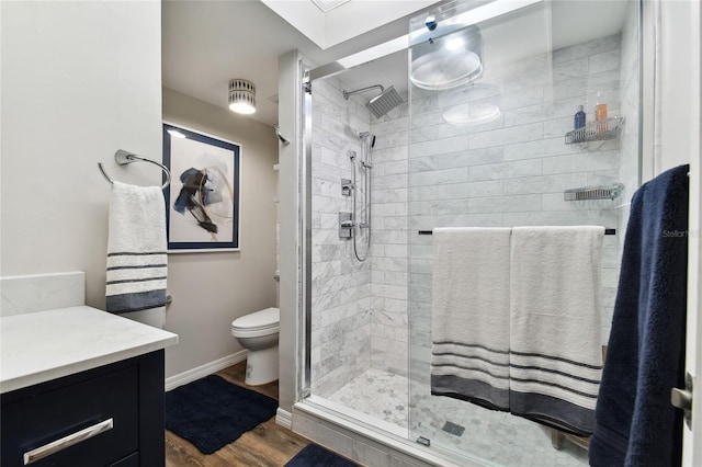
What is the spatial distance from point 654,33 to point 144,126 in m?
1.95

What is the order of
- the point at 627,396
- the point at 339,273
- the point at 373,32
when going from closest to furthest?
1. the point at 627,396
2. the point at 373,32
3. the point at 339,273

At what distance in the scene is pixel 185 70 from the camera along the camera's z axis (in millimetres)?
2104

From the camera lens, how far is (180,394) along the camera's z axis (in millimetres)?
2225

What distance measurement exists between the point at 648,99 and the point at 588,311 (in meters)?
0.81

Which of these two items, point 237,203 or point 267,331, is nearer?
point 267,331

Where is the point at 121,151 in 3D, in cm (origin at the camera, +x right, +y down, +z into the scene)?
(-90, -32, 121)

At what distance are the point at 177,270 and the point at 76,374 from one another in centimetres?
185

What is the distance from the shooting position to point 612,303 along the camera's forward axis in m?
1.33

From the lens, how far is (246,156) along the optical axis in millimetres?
2854

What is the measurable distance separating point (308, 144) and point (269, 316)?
1414 millimetres

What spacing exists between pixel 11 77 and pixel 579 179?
2.30 meters

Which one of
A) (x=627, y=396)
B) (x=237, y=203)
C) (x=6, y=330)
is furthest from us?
(x=237, y=203)

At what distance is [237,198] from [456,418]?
2.32m

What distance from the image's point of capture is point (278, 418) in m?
1.93

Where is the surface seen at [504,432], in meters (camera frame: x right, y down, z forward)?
(0.72, 0.93, 1.45)

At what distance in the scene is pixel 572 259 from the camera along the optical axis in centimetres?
112

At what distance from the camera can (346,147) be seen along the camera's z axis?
2400 millimetres

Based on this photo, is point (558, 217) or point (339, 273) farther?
point (339, 273)

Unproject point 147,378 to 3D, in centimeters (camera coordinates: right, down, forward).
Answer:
(-51, 37, 78)

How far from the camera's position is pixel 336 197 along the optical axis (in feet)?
7.48

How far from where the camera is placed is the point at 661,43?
101 centimetres
